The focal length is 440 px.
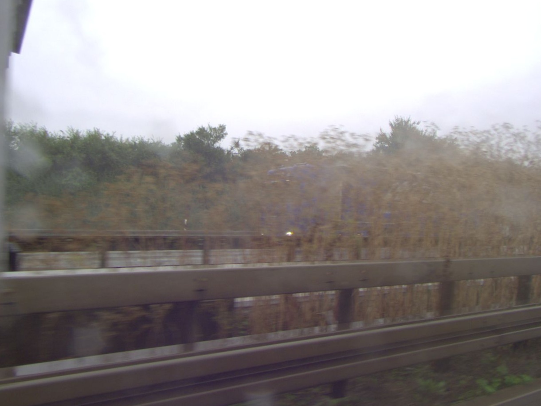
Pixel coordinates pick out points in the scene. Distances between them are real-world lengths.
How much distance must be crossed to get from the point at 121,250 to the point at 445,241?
346 cm

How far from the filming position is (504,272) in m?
4.72

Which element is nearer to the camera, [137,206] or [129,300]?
[129,300]

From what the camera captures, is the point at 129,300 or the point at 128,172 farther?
the point at 128,172

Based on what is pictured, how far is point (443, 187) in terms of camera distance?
4605 mm

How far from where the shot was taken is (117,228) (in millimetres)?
4837

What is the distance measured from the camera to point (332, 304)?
3.85 meters

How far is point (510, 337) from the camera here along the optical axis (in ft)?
13.1

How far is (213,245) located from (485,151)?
346cm

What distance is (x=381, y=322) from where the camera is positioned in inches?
140

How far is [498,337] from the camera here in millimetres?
3867

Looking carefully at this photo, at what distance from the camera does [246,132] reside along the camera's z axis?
4.64 metres

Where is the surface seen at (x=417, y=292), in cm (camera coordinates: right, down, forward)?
(160, 94, 488)

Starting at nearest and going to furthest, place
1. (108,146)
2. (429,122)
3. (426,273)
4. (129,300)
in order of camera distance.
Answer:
(129,300) < (426,273) < (429,122) < (108,146)

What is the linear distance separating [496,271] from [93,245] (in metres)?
4.12

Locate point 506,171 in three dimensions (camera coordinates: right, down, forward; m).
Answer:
(2.68, -0.34, 5.24)

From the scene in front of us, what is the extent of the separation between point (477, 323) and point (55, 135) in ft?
89.0

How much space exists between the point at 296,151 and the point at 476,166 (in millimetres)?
1954

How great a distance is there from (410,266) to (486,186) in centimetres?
169

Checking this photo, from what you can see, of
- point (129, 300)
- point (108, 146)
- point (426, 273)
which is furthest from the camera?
point (108, 146)

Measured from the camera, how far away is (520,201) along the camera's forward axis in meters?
4.74

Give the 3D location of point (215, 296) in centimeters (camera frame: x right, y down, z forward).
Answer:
(-33, 53, 255)

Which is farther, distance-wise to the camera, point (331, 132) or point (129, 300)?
point (331, 132)
